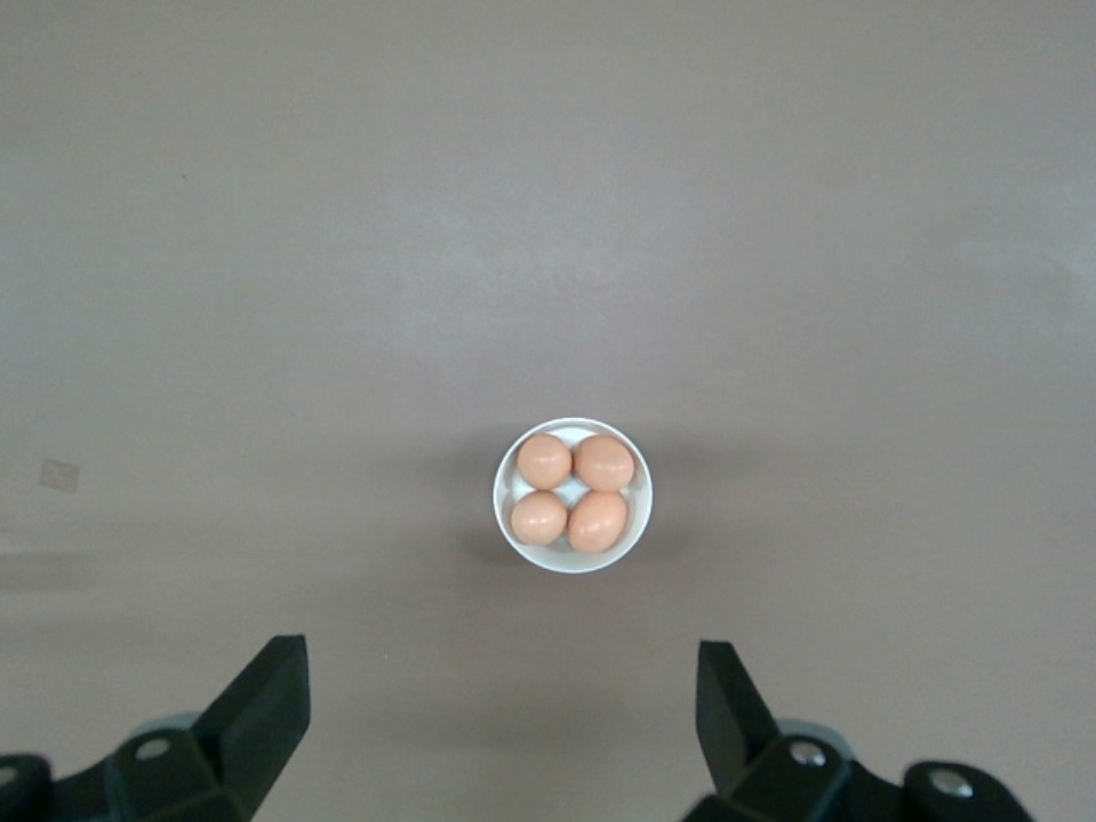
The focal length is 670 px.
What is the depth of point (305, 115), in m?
0.511
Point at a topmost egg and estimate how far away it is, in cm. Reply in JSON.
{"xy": [542, 454], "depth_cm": 49.0}
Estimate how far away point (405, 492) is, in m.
0.542
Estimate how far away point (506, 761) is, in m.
0.567
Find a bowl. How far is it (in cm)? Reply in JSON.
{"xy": [557, 557], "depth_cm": 51.1}
